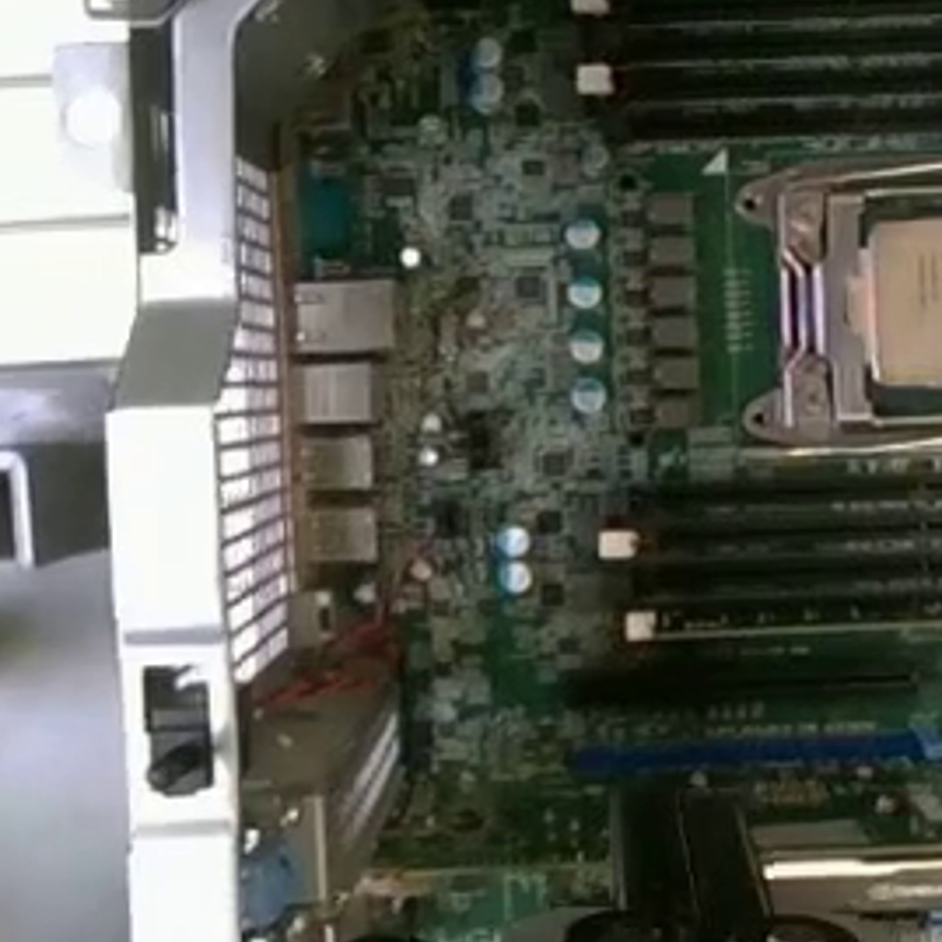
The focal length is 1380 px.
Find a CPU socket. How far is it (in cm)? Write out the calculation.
Position in the image: (940, 274)
Edge pixels: (930, 158), (939, 445)
Apparent size = √((939 - 930)² + (445 - 158)²) = 287 px
True size ≈ 7.3 cm
Distance from the camera = focal length · true size / apparent size = 1380 · 7.3 / 287 = 35.1 cm
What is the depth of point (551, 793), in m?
0.333
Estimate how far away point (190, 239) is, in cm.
22.3
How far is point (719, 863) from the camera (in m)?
0.128
